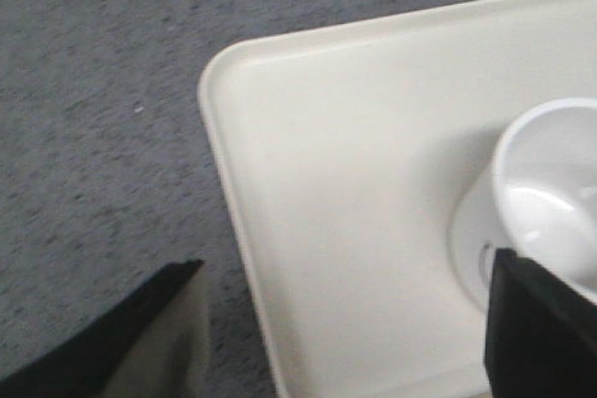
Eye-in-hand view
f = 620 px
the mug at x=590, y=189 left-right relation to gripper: right
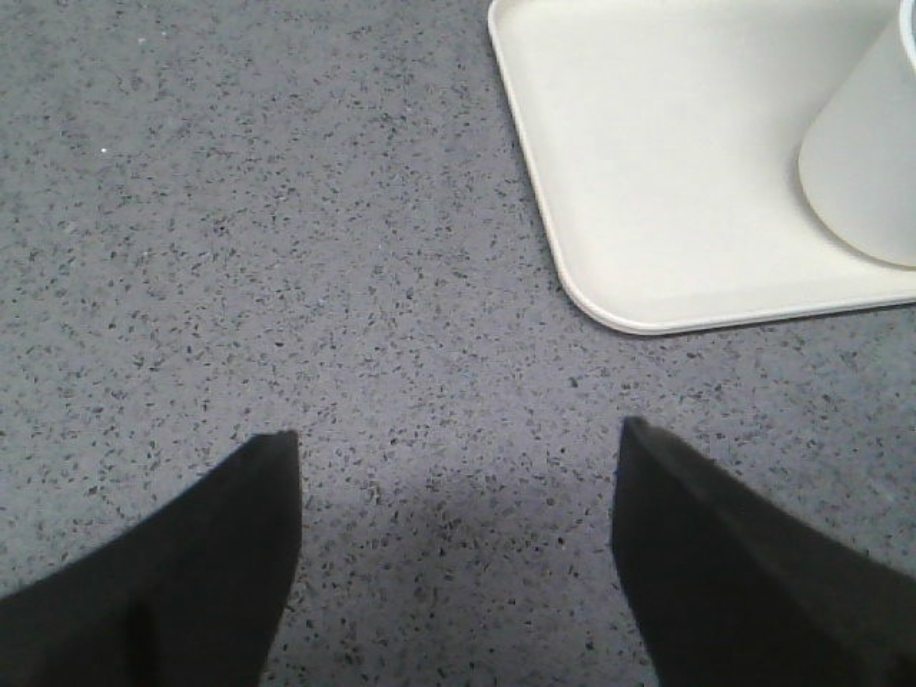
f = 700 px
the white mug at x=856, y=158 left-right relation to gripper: right
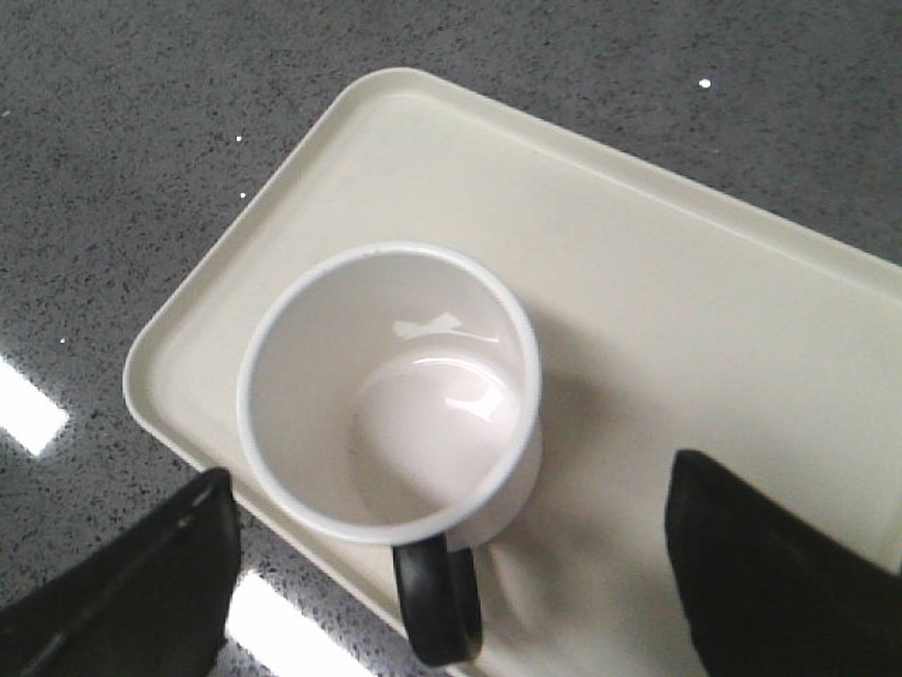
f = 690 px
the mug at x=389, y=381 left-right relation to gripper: left
